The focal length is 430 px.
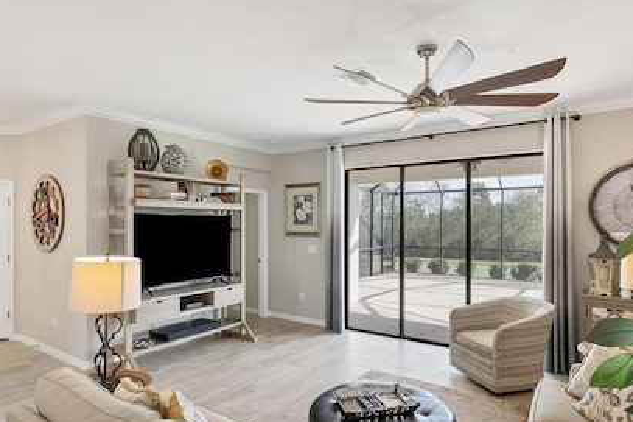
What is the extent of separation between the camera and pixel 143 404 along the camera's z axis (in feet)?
5.46

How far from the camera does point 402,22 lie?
101 inches

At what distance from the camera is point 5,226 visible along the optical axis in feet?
17.1

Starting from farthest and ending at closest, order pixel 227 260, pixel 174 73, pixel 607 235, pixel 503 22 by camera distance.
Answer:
1. pixel 227 260
2. pixel 607 235
3. pixel 174 73
4. pixel 503 22

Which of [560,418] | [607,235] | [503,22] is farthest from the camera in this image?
[607,235]

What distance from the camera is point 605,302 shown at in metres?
3.77

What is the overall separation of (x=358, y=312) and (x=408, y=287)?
3.62 ft

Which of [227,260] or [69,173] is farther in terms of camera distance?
[227,260]

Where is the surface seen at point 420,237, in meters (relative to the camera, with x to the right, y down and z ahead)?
(1.34, 0.35, 5.43)

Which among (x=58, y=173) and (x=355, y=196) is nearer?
(x=58, y=173)

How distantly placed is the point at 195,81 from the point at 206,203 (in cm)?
170

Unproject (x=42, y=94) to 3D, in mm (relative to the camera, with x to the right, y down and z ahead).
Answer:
(-2509, -1063, 3976)

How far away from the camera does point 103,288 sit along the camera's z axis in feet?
7.57

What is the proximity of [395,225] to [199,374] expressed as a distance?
3.01 meters

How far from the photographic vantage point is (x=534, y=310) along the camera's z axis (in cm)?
390

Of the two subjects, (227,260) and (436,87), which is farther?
(227,260)

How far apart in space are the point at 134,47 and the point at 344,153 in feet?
11.1

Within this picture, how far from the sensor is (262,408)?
334 cm

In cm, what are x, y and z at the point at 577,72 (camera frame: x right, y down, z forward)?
(205, -108, 337)

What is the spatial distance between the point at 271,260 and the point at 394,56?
14.0ft

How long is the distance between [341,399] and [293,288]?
4036 mm

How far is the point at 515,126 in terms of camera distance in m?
4.59

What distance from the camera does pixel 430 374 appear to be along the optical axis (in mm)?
4090
